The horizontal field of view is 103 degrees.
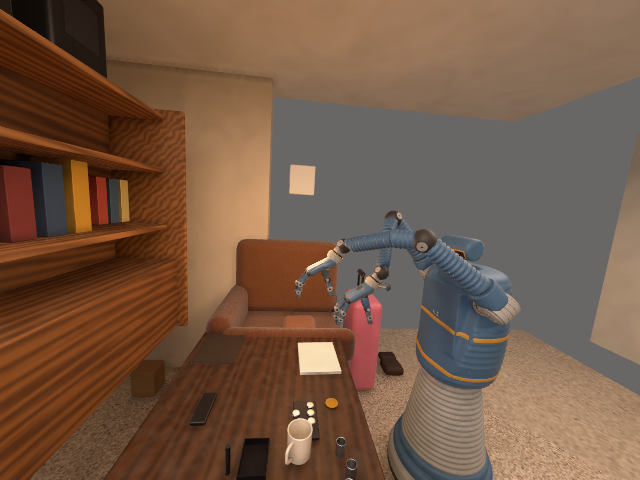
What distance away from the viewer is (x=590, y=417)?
2.119 m

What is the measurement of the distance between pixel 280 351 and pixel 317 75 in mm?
2070

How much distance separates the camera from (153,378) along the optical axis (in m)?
2.027

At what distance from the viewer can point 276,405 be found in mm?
1105

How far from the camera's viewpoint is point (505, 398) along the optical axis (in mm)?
2277

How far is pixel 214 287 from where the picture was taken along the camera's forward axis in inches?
92.19

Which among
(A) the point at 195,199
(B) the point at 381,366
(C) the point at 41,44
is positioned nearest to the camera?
(C) the point at 41,44

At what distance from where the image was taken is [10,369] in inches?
28.14

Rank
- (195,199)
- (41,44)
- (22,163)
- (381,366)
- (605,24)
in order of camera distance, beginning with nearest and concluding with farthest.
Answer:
(41,44)
(22,163)
(605,24)
(195,199)
(381,366)

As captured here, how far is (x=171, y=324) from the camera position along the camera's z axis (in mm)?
1678

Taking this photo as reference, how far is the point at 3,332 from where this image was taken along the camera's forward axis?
748mm

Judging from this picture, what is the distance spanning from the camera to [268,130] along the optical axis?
2184 mm

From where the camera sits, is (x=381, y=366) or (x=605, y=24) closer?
(x=605, y=24)

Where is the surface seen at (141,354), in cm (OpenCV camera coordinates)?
(-95.3, 61.1, 135.0)

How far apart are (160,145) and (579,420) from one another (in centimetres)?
379.5

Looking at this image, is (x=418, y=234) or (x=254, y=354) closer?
(x=418, y=234)

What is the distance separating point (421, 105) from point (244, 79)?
1.679 meters

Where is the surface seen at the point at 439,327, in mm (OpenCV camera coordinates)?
(657, 481, 1391)

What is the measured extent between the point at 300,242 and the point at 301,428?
1.553 metres

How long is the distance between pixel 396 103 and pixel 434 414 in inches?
100.57

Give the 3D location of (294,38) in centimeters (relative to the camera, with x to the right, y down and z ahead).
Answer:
(-16.1, -127.0, 159.4)

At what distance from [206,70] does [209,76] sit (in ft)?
0.157

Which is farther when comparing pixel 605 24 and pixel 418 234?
pixel 605 24
